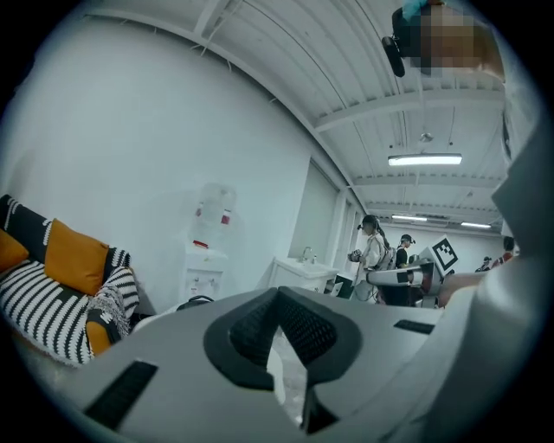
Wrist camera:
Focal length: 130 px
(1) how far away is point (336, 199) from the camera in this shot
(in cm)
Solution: 311.4 centimetres
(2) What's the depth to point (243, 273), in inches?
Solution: 50.9 inches
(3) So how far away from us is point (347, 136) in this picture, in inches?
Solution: 71.5 inches
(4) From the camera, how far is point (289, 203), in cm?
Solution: 169.3 centimetres
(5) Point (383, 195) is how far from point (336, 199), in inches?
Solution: 66.5 inches
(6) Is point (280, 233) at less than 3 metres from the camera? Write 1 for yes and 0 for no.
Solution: 1
